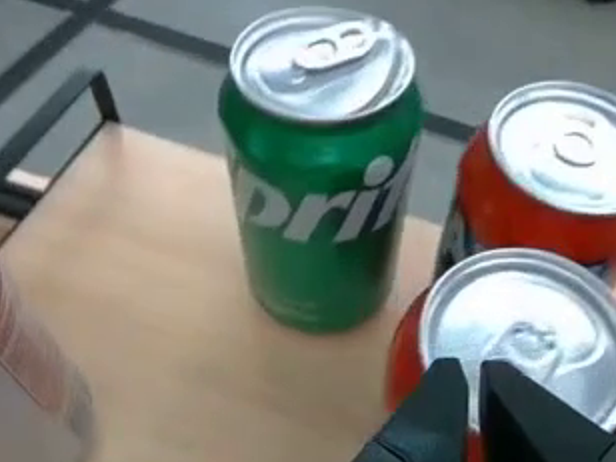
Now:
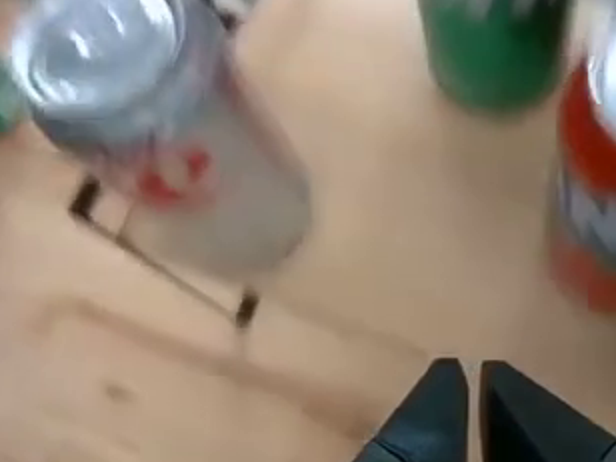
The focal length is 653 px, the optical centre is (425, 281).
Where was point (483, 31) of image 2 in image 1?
[304, 252]
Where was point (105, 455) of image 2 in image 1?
out of view
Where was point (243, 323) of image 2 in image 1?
out of view
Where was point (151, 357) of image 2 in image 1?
out of view
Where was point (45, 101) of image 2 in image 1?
out of view
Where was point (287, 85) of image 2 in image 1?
[76, 286]
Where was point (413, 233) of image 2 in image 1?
out of view
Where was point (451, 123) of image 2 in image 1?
[267, 338]
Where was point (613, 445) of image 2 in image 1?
on the gripper
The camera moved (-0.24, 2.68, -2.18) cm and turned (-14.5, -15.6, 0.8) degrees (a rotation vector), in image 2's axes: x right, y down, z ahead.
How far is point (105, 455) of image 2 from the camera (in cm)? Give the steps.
Match in image 1: out of view, so can't triangulate
Depth by eye ≈ 42.8 cm
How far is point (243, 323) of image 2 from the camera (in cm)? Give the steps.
Match in image 1: out of view, so can't triangulate
Depth by eye ≈ 44.5 cm
